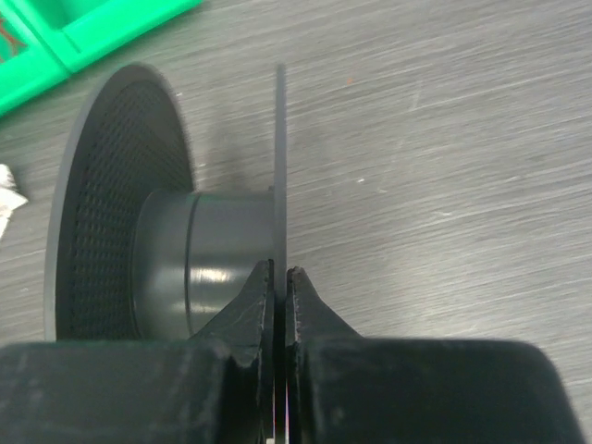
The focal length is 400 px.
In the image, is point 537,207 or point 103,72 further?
point 103,72

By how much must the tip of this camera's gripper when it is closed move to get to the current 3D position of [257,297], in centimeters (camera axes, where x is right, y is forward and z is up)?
(-0.5, -4.2, 0.0)

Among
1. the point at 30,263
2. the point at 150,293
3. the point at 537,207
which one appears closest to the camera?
the point at 150,293

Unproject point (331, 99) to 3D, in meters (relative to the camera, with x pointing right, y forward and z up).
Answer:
(0.029, 0.323, 0.098)

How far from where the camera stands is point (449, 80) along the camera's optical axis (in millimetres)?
317

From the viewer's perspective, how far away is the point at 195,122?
0.329 metres

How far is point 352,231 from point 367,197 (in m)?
0.029

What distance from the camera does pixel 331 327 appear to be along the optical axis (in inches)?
3.45

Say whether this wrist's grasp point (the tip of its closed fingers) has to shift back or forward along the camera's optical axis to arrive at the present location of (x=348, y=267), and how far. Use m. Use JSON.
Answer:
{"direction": "forward", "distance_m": 0.157}

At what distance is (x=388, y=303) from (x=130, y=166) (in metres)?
0.210

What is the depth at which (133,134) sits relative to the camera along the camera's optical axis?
0.174 meters

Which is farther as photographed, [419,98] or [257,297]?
[419,98]

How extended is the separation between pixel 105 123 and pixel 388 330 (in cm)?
23.6

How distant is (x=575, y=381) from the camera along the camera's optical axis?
0.284 meters

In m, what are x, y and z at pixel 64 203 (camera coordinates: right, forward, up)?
(-0.075, 0.128, 0.006)

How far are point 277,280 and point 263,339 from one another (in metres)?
0.042

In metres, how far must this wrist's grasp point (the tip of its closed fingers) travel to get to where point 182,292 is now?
0.047

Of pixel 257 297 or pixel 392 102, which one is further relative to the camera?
pixel 392 102

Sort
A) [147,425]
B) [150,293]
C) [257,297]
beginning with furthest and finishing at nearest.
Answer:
1. [150,293]
2. [257,297]
3. [147,425]

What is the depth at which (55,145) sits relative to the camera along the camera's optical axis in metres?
0.336

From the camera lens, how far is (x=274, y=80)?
32.8 centimetres

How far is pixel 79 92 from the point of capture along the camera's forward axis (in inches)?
13.38

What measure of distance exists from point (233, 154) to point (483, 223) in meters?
0.201

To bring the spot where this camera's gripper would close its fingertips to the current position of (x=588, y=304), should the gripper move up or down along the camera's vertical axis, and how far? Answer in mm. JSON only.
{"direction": "down", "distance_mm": 40}

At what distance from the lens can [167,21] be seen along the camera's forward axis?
34.1 cm

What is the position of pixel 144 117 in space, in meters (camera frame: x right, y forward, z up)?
(-0.069, 0.183, 0.048)

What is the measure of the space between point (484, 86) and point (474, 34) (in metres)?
0.044
